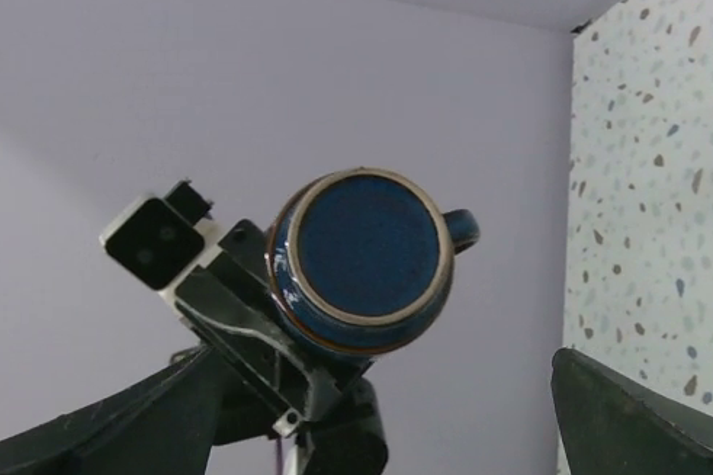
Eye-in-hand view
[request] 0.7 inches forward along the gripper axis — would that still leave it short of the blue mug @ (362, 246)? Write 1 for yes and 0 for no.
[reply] 1
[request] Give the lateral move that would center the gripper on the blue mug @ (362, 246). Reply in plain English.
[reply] The arm's lateral step to align the jaws with the blue mug @ (362, 246) is 0.3 inches to the left.
